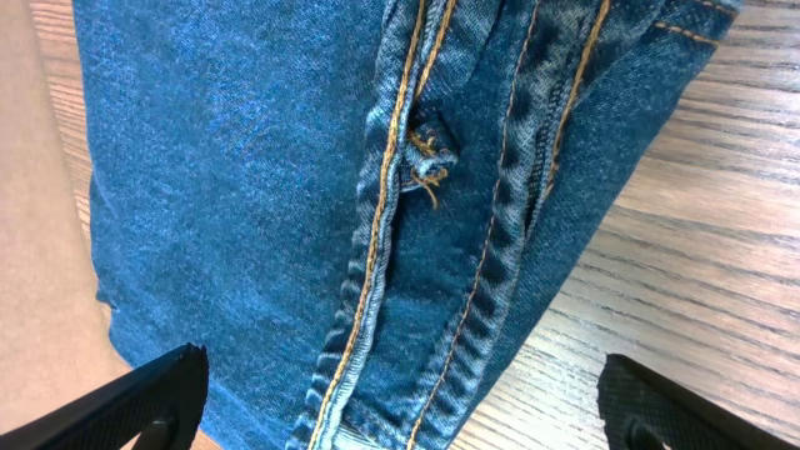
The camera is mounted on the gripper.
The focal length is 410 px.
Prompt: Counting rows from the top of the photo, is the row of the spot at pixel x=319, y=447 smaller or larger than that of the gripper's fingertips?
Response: Larger

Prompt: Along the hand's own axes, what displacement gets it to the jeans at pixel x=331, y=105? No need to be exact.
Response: Left 0.02 m; up 0.05 m; forward 0.07 m

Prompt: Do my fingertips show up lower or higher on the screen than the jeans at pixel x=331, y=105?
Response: Lower

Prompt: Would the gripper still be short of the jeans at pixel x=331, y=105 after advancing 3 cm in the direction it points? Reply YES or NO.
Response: YES

